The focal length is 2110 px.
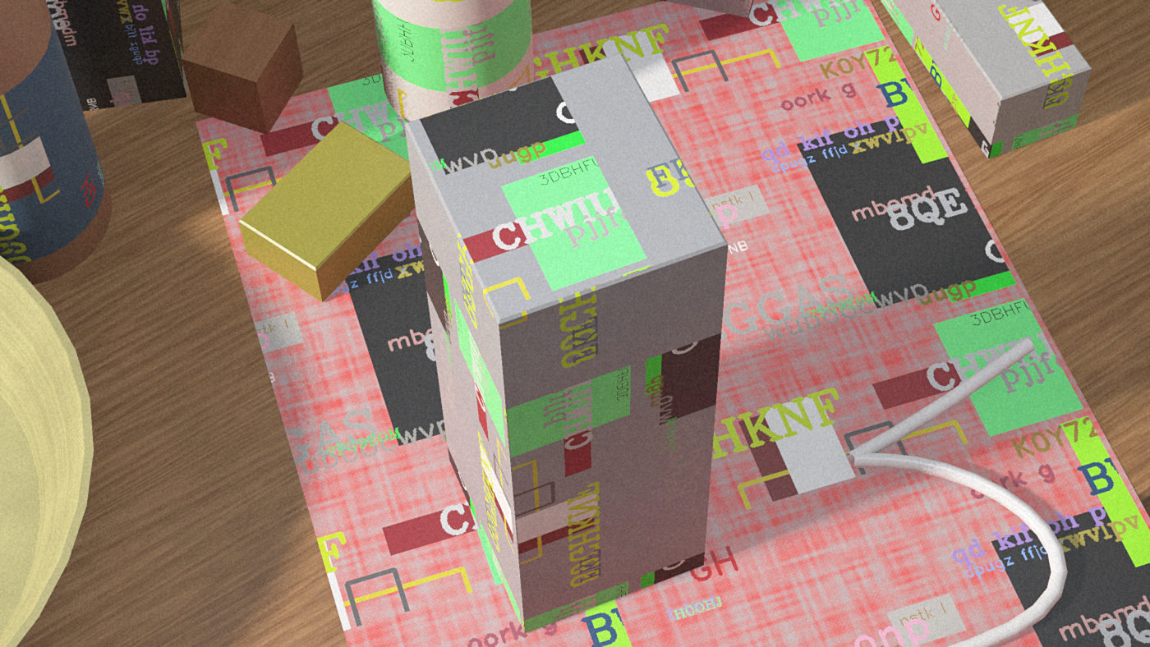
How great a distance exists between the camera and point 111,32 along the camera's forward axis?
31.92 inches

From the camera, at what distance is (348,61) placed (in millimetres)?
859

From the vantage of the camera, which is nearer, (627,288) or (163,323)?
(627,288)

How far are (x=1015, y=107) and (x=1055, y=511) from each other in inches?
6.33

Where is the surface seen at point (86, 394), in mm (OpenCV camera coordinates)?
(-167, 24, 720)

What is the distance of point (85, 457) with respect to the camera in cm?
70.7

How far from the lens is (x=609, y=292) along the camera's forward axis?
1.857ft

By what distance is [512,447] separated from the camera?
24.11 inches

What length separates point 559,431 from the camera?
0.615 metres

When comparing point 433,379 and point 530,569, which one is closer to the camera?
point 530,569

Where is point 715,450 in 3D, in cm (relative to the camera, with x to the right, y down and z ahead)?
(5.0, 4.5, 75.6)

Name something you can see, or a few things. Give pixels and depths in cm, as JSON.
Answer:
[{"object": "box", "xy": [572, 333], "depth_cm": 57.5}, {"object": "cube", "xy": [243, 66], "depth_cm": 81.5}]

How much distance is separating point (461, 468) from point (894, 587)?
0.155 m

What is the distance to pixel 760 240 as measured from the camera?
0.806m

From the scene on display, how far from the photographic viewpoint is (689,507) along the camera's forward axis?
2.262 ft

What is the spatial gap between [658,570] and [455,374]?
0.354 feet

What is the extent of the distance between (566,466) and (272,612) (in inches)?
5.76

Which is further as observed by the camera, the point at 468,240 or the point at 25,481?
the point at 25,481
